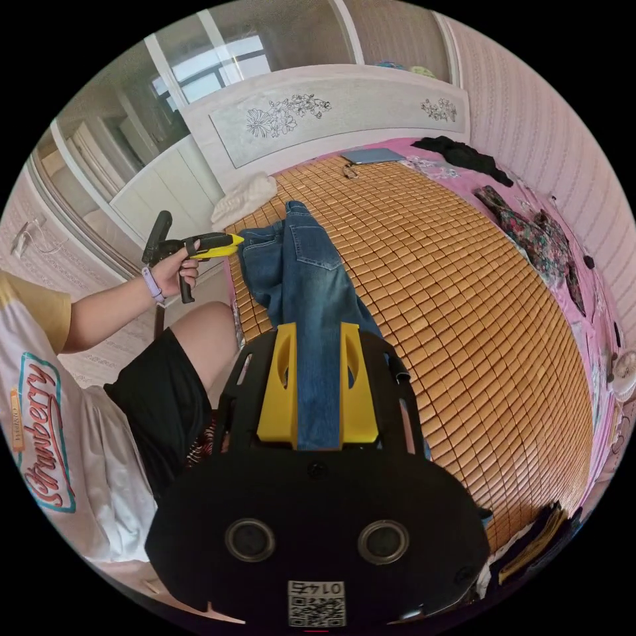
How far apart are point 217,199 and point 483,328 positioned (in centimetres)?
136.5

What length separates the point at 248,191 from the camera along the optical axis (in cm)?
55.0

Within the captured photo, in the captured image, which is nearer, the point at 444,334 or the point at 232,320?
the point at 444,334

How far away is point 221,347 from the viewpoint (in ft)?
1.321

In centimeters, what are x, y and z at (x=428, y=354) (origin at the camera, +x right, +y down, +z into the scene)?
(19.8, 5.5, 30.0)

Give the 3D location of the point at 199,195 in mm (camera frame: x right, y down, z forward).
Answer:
(-717, -767, 813)

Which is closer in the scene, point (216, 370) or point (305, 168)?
point (216, 370)

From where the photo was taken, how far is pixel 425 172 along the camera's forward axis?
569 millimetres

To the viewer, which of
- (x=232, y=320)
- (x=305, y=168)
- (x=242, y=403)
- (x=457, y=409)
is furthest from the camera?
(x=305, y=168)

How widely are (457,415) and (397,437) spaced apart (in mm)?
311

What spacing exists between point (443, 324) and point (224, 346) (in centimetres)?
48.2

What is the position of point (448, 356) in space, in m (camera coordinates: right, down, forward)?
(0.240, 0.058, 0.291)

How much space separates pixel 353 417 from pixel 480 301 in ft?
1.445

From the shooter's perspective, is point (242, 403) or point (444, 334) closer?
point (242, 403)

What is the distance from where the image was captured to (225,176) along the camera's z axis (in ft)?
2.241

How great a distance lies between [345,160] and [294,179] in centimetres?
27.5

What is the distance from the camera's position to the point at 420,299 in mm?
346

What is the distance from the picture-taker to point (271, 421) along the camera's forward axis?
0.063 meters

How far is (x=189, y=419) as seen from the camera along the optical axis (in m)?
0.313

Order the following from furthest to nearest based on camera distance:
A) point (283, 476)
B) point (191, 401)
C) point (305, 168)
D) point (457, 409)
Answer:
point (305, 168)
point (191, 401)
point (457, 409)
point (283, 476)

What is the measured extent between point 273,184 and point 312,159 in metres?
0.390

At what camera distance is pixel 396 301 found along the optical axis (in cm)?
35.3

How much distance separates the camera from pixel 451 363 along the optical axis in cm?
28.5
